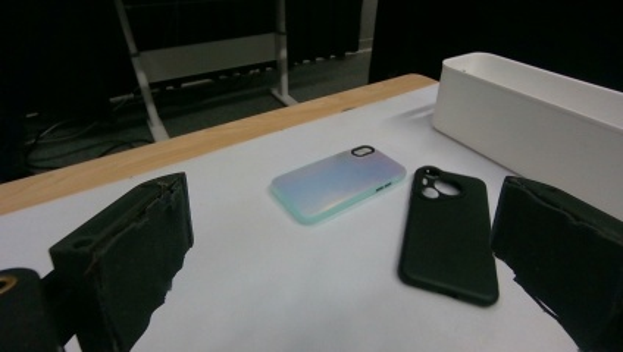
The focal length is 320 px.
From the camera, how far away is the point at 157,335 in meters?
0.223

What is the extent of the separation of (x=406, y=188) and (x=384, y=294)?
0.140m

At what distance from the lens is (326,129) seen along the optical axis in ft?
1.499

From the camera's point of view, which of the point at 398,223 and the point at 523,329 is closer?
the point at 523,329

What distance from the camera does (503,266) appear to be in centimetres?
27.5

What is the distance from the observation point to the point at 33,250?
0.912ft

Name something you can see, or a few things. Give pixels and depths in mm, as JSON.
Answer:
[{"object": "long white bin", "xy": [529, 113], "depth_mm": 339}, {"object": "pale iridescent phone case", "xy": [338, 181], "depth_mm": 347}, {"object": "black phone case", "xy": [445, 233], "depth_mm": 290}]

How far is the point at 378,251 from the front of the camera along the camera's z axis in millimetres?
286

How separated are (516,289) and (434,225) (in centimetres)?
8.1

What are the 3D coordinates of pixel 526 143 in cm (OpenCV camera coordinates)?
(24.0, -3.7, 35.3)

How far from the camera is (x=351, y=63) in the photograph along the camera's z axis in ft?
8.519

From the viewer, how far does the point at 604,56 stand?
0.771m

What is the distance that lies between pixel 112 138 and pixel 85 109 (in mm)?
174

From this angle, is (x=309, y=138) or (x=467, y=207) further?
(x=309, y=138)

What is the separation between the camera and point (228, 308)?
0.240m

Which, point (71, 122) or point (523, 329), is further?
point (71, 122)

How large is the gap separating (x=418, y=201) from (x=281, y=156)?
0.174 metres

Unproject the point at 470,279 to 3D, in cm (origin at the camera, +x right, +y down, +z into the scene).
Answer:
(12.7, 8.2, 25.3)
